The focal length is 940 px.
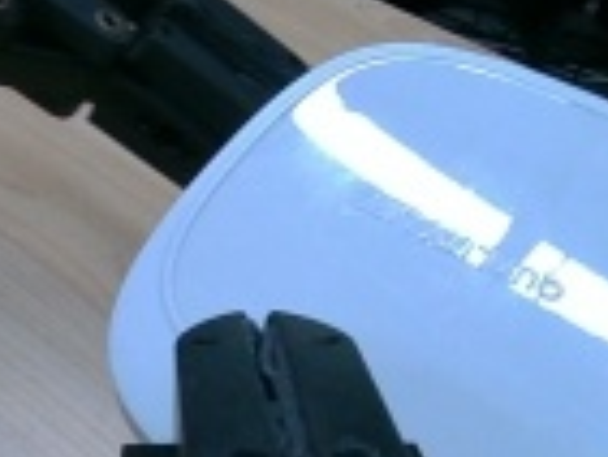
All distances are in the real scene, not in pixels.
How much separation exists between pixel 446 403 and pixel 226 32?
88 millimetres

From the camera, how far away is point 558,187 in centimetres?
15.7

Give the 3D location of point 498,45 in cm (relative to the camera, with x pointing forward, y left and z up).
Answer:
(200.3, -38.0, 36.2)

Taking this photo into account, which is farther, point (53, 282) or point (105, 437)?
point (53, 282)

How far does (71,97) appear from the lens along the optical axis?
0.166 metres

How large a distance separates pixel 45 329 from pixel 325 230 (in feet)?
0.516

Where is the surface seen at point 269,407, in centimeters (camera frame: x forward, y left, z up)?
(9.3, 0.4, -1.8)

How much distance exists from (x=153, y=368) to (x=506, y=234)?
5.9 cm

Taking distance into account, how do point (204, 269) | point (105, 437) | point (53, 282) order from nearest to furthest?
point (204, 269)
point (105, 437)
point (53, 282)

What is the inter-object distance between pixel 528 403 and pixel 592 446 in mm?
10

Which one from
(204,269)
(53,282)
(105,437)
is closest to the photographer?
(204,269)

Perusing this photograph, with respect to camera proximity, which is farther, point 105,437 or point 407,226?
point 105,437

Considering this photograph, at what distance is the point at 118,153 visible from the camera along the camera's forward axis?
1.191 feet

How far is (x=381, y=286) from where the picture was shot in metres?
0.144

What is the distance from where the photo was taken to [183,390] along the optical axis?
92 millimetres

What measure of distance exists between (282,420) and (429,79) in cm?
9.5

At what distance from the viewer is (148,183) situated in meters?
0.351

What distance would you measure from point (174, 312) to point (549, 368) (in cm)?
5.3

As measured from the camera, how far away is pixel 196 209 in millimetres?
154

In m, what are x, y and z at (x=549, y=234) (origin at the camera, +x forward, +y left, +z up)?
(0.150, -0.037, -0.001)

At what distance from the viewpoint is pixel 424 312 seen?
0.140m

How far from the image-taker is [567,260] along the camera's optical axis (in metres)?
0.146
